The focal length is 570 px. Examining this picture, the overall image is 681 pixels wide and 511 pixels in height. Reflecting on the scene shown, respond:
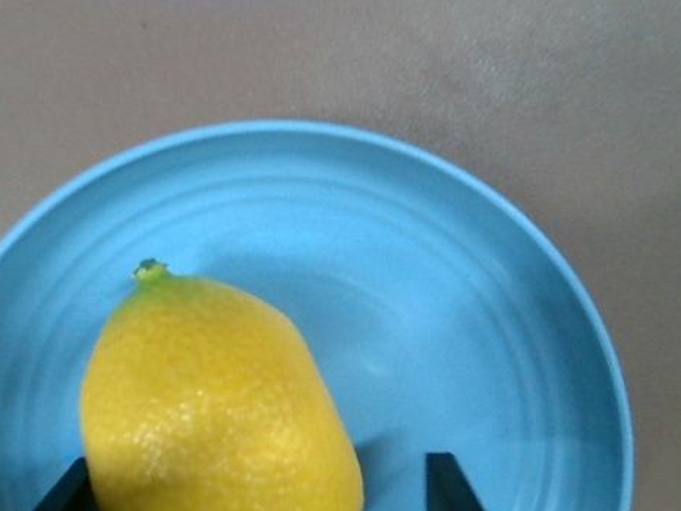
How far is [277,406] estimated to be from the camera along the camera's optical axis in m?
0.118

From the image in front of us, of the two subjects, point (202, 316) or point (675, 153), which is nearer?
point (202, 316)

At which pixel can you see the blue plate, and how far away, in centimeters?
(476, 300), 15.8 centimeters

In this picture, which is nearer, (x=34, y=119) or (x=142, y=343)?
(x=142, y=343)

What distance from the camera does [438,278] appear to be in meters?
0.157

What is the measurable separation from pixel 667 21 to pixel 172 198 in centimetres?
14.9

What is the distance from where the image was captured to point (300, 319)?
15.6 centimetres

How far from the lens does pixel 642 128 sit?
170 mm

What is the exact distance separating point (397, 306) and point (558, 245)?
0.054m

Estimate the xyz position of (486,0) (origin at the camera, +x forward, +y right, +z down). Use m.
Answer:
(0.162, 0.041, -0.072)

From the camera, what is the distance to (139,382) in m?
0.115

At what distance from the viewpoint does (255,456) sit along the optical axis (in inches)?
4.46

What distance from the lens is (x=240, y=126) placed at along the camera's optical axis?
13.5 centimetres

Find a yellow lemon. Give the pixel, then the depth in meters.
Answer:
(218,439), 0.112 meters

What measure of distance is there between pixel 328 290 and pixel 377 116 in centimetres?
5.2

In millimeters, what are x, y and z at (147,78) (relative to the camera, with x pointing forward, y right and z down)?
(155, -54, -50)

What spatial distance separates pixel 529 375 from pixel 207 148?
0.106 meters

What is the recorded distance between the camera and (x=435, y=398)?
0.160 m

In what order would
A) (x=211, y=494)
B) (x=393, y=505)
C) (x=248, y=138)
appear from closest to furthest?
(x=211, y=494)
(x=248, y=138)
(x=393, y=505)
